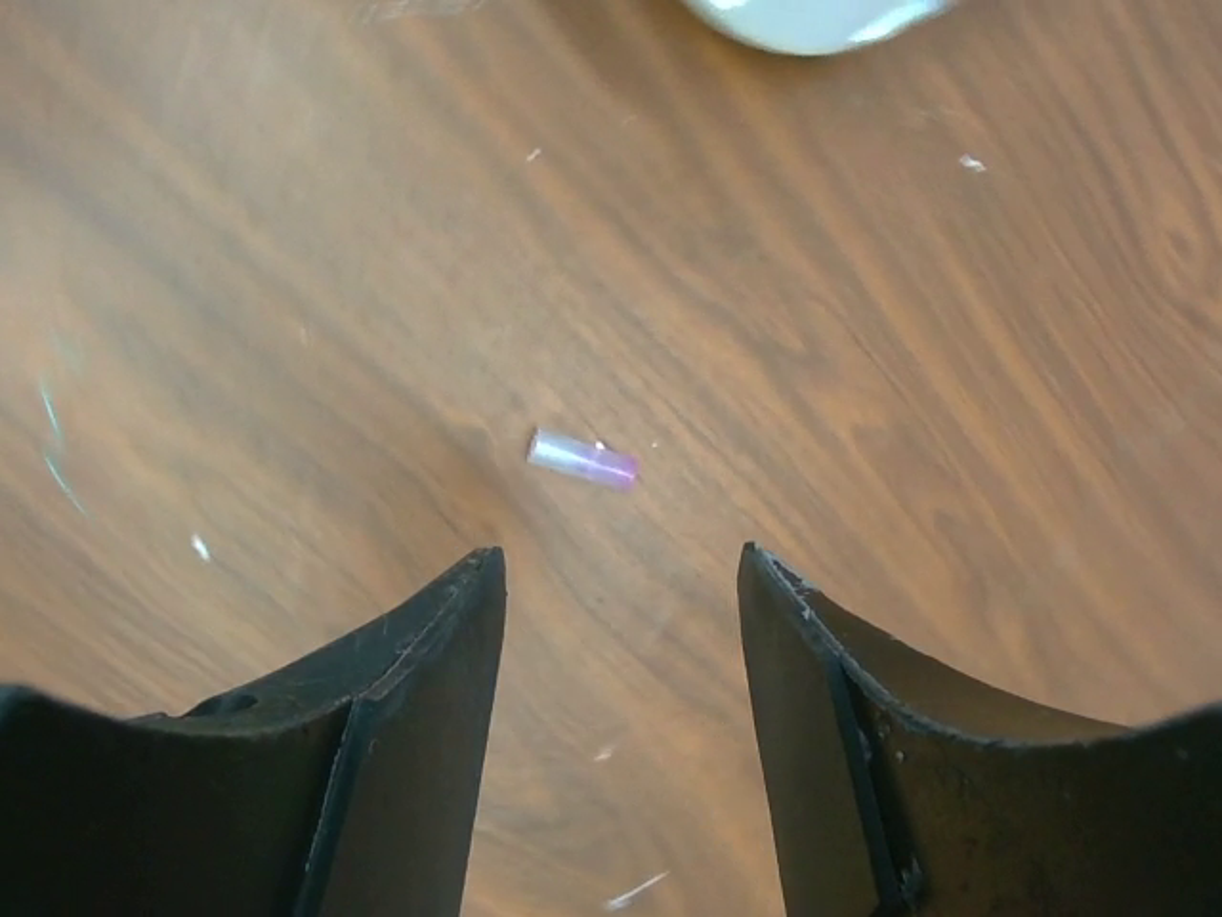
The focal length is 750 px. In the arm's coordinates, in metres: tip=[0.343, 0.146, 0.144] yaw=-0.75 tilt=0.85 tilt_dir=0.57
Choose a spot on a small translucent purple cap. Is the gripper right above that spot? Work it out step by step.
Small translucent purple cap: pixel (569, 457)
Where the gripper would land: (525, 499)
Gap right in the image ≈ 0.015 m
Gap up in the image ≈ 0.016 m
Image right, in the arm's axes = (cos(yaw), sin(yaw)) = (cos(-0.75), sin(-0.75)) = (0.732, -0.682)
Image up, in the arm's axes = (-sin(yaw), cos(yaw)) = (0.682, 0.732)
Move = gap right * image right + gap up * image up = 0.015 * (0.732, -0.682) + 0.016 * (0.682, 0.732) = (0.022, 0.001) m
New position = tip + move = (0.343, 0.146) + (0.022, 0.001) = (0.365, 0.147) m
Distance to move = sqrt(0.022^2 + 0.001^2) = 0.022 m
Lined up (within 0.02 m)? 0.022 >= 0.02, so no
